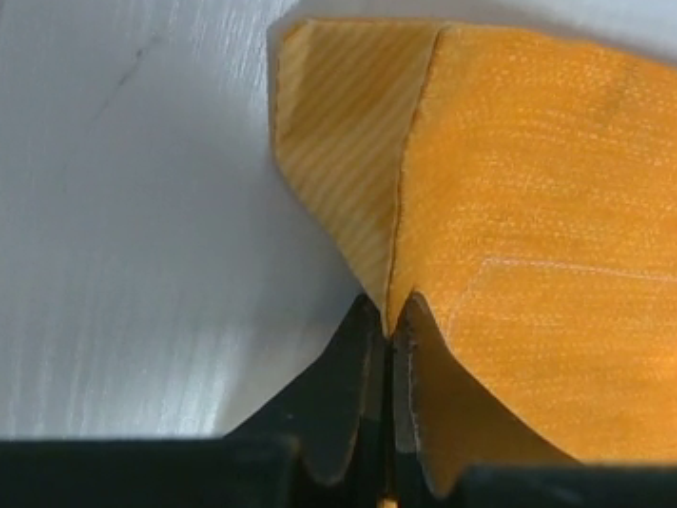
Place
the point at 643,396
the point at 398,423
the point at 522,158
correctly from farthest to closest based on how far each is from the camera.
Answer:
the point at 643,396
the point at 522,158
the point at 398,423

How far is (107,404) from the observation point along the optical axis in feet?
0.447

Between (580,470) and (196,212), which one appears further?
(196,212)

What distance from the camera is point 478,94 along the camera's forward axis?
4.91 inches

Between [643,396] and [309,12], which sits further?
[643,396]

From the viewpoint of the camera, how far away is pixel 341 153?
12.0cm

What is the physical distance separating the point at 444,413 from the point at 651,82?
0.089 m

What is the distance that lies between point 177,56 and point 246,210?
2.9 cm

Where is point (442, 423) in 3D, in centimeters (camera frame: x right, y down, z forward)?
(1.2, 1.9, 8.3)

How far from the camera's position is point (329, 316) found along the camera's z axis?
0.474 ft

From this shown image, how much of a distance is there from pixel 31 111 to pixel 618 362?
146 millimetres

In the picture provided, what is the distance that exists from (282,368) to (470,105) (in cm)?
6.2

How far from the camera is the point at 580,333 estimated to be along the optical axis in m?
0.172

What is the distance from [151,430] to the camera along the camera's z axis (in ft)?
0.471

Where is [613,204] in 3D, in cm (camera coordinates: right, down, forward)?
(5.8, -1.0, 15.4)

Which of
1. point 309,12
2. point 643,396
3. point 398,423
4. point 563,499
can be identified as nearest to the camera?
point 563,499

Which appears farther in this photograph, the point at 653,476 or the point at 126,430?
the point at 126,430

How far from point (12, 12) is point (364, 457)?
7.1 cm

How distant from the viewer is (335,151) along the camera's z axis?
0.120m

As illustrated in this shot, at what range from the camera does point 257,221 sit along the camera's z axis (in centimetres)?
12.7

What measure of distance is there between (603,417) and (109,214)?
13.9 centimetres

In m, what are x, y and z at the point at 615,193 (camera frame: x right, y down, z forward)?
(0.058, -0.013, 0.152)

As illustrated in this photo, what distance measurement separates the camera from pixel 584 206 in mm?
151
